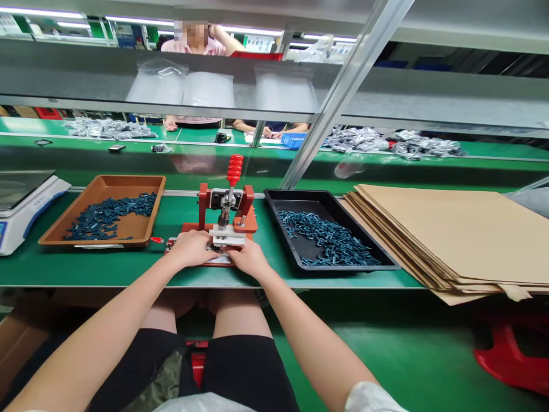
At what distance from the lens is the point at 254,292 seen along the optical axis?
1.842 ft

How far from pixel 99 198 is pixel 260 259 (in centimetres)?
59.7

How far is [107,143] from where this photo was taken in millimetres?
957

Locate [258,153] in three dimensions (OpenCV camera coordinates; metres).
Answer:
(-0.104, -0.453, 1.194)

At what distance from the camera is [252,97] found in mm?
509

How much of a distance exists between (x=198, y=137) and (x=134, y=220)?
1.235 metres

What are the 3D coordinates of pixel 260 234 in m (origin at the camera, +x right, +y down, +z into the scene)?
(-0.045, 0.121, 0.579)

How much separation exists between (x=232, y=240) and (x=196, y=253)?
0.289 ft

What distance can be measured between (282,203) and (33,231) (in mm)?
815

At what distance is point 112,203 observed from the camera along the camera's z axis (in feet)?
1.520

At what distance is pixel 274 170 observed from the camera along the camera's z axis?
1.734m

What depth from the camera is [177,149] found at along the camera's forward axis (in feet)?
4.464

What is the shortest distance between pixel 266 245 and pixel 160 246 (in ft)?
1.005

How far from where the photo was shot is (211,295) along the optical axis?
0.847 m

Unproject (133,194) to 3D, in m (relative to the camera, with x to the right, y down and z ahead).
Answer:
(-0.495, -0.057, 0.530)

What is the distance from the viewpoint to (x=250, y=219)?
412 mm

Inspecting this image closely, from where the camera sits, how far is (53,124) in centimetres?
230.8
